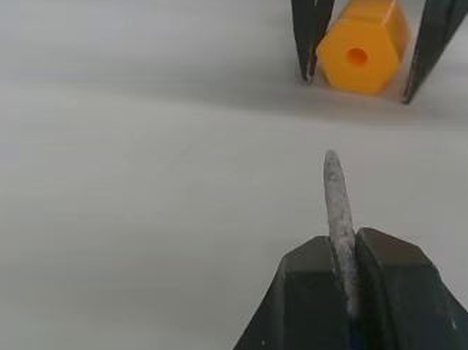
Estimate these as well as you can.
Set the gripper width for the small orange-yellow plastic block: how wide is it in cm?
Close to 2.8 cm.

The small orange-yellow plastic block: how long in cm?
It's 4.0 cm long.

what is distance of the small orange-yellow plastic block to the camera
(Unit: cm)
Around 21.2 cm.

